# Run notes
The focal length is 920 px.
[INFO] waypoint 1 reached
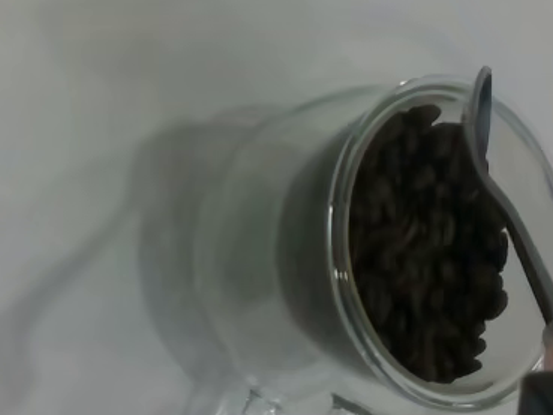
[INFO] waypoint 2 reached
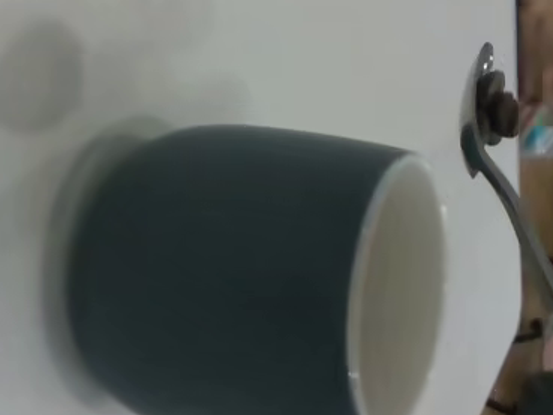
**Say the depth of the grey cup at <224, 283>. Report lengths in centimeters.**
23.4 centimeters.

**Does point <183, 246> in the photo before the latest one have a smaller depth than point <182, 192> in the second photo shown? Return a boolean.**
False

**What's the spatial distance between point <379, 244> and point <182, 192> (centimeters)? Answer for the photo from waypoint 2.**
6.3 centimeters.

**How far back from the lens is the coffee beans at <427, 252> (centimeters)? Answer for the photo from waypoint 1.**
24.9 centimeters.

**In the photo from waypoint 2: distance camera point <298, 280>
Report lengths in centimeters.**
22.8 centimeters.

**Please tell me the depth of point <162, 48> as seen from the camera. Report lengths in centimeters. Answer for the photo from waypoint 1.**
29.2 centimeters.

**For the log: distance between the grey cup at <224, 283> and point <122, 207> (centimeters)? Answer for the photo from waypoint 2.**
4.1 centimeters.

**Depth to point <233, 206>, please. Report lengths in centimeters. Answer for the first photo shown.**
29.7 centimeters.

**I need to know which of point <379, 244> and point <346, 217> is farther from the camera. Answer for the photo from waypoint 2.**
Point <379, 244>.

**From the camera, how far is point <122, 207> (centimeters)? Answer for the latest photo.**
25.5 centimeters.

